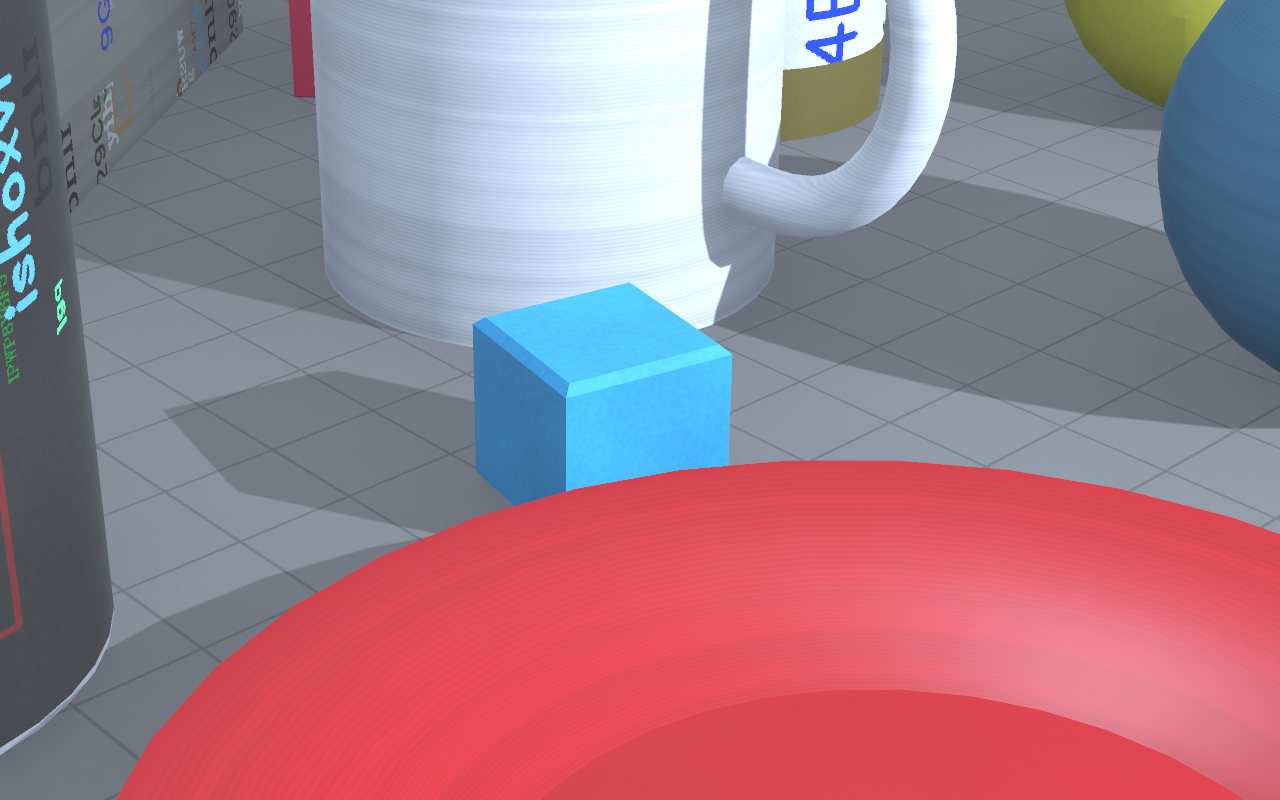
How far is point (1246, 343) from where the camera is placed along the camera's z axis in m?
0.341

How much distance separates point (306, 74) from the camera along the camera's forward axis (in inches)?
18.28

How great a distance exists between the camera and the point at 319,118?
1.222 feet

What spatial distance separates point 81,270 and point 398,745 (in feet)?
0.547

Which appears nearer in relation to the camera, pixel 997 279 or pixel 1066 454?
pixel 1066 454

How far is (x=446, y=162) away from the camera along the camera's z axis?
13.76 inches

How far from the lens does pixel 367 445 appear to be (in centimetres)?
33.3

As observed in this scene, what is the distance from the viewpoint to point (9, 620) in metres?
0.253

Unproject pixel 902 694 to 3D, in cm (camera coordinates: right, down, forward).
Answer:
(3.2, 3.6, 27.1)

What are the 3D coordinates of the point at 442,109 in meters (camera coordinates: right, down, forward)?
(-0.031, -0.045, 0.346)

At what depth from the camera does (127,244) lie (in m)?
0.398

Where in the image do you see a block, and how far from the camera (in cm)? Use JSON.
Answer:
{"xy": [595, 394], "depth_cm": 29.5}

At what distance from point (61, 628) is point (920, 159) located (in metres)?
0.150

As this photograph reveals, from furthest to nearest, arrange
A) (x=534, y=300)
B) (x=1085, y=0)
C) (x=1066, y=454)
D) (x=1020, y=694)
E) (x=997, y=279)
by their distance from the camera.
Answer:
(x=1085, y=0) > (x=997, y=279) > (x=534, y=300) > (x=1066, y=454) > (x=1020, y=694)

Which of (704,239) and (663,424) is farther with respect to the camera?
(704,239)

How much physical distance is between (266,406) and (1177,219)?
14.2 cm

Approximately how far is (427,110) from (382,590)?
103mm

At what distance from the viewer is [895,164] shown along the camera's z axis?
341mm
